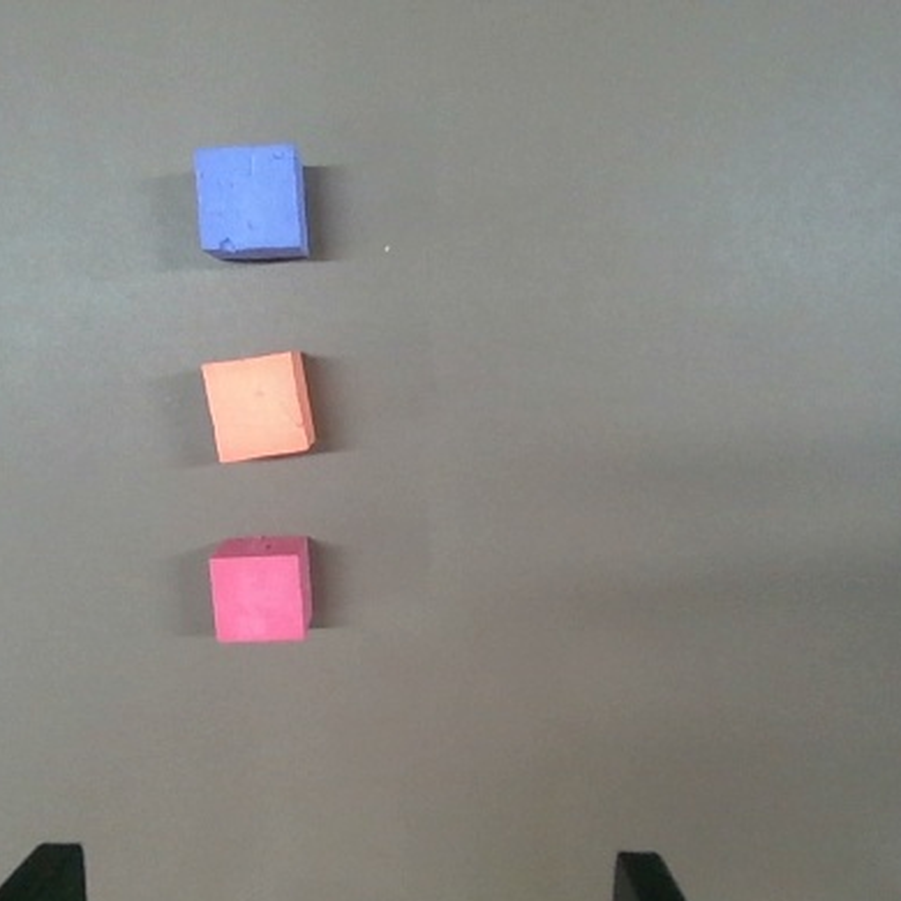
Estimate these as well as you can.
Prompt: If one arm comes in from the left edge of the photo and another from the right, which arm is farther from the small matte purple-blue cube at (252, 206), left or right?
Response: right

Prompt: Turn this picture through a full turn: is the small matte purple-blue cube at (252, 206) then on the left or right of it?
Response: left

Prompt: Using top-left origin pixel coordinates, which of the small matte orange foam cube at (257, 393) or the small matte pinkish-red cube at (257, 576) has the minimum vertical coordinate?
Response: the small matte orange foam cube

Prompt: Sorting by position in the frame with the lowest in the image listed first, which of the small matte pinkish-red cube at (257, 576) or the small matte orange foam cube at (257, 393) comes first?
Response: the small matte pinkish-red cube

